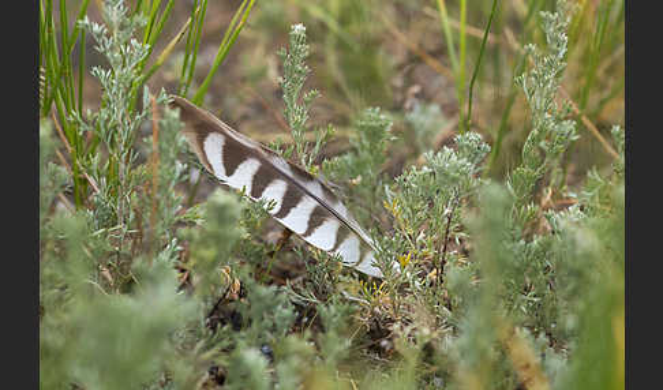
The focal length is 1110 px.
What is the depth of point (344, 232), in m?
0.510
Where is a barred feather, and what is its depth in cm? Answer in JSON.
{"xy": [277, 187], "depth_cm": 50.5}
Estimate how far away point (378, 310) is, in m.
0.514
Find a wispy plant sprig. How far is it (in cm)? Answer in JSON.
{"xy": [295, 97], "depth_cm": 52.4}
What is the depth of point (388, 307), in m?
0.517
